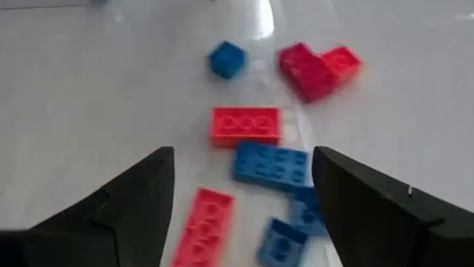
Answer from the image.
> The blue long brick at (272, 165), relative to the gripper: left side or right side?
right
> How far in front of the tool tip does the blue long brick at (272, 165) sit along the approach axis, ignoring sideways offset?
0.148 metres
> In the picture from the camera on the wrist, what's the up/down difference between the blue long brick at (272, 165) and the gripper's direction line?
down by 0.087 metres
